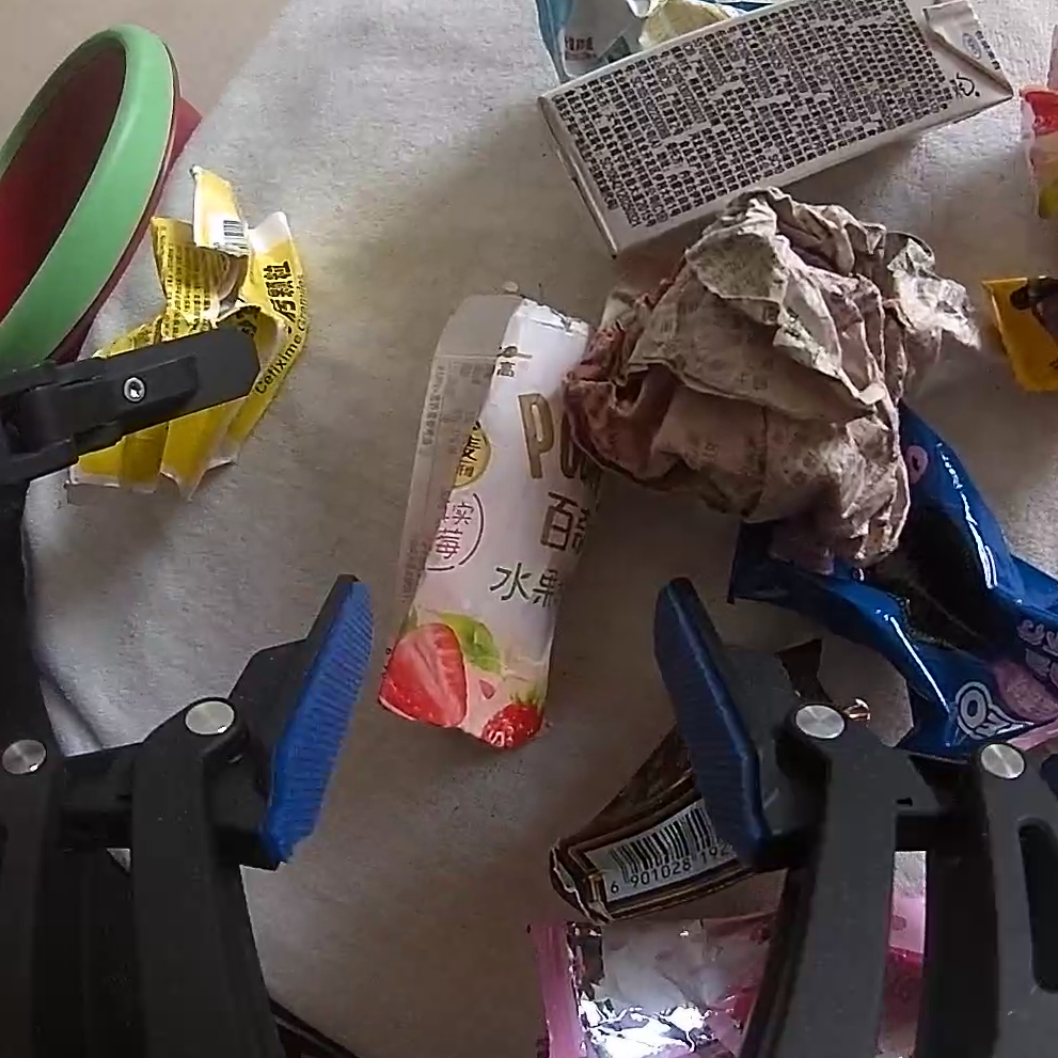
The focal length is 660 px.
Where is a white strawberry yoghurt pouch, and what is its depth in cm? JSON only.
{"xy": [499, 525], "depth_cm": 12.1}
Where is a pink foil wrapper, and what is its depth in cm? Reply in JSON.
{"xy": [669, 984], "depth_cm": 10.1}
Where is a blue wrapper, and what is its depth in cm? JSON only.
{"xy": [1022, 600], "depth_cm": 9.3}
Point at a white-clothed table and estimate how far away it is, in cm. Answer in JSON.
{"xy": [403, 34], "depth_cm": 23.4}
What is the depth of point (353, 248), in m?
0.207
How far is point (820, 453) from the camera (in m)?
0.098
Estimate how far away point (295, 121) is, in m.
0.240
